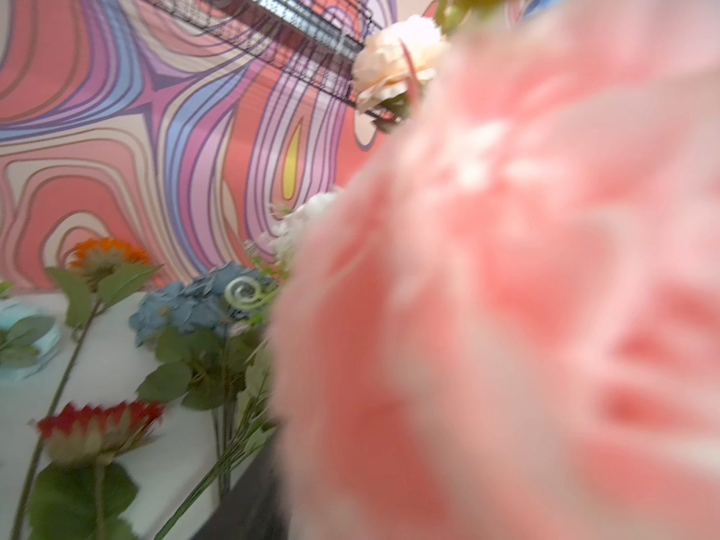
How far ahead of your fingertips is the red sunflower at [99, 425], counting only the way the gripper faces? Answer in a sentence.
Along where the gripper points, the separation between its tips and the red sunflower at [99, 425] is 0.114 m.
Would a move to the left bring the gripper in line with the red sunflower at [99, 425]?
yes
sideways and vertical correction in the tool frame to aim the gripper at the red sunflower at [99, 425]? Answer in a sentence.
The alignment correction needed for the red sunflower at [99, 425] in gripper coordinates is 0.229 m left and 0.141 m down.
